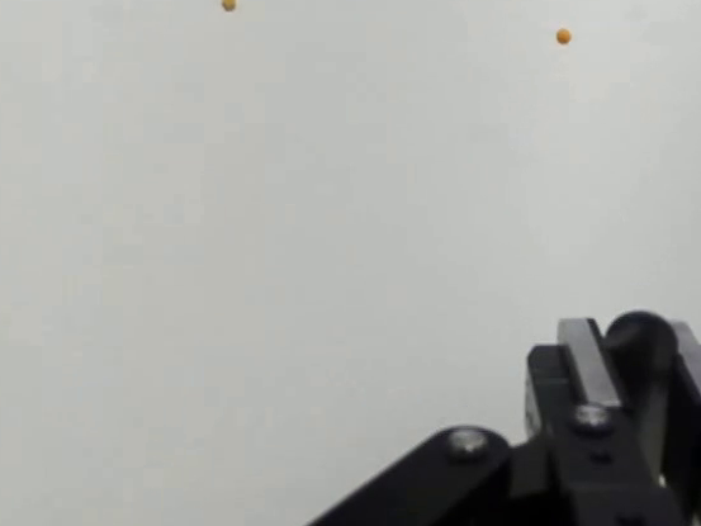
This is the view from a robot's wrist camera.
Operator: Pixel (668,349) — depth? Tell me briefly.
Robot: It's 6.0 inches away.
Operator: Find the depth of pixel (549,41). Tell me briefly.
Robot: That's 10.0 inches.
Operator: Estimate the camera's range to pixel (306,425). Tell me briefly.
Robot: 10.5 inches from the camera.
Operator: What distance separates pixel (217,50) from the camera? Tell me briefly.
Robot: The depth is 10.5 inches.
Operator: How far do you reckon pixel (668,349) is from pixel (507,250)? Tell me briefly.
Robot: Somewhere around 4.3 inches.
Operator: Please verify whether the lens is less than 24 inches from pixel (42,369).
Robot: yes
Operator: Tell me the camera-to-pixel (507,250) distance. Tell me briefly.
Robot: 10.2 inches from the camera.
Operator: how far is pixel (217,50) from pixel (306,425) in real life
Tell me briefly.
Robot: roughly 4.6 inches
